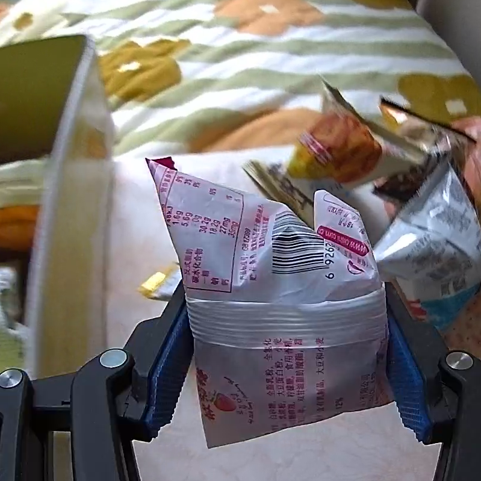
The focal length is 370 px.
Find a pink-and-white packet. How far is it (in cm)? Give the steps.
Location: (286, 303)
Edges: (187, 302), (375, 262)
Apparent size = sqrt((375 - 187)^2 + (302 - 262)^2) = 192 px
Real size: about 5.4 cm
Distance = focal length * real size / apparent size = 370 * 5.4 / 192 = 10.4 cm
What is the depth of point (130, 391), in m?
0.07
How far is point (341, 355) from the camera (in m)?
0.09
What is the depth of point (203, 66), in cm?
75.6
